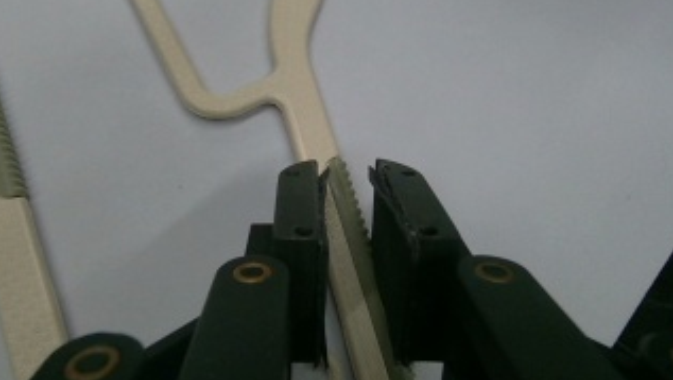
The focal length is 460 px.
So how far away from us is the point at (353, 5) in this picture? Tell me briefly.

12.9 cm.

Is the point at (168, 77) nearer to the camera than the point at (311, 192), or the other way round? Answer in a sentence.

The nearer one is the point at (311, 192).

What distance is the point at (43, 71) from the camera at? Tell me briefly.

Estimated at 10.4 cm.

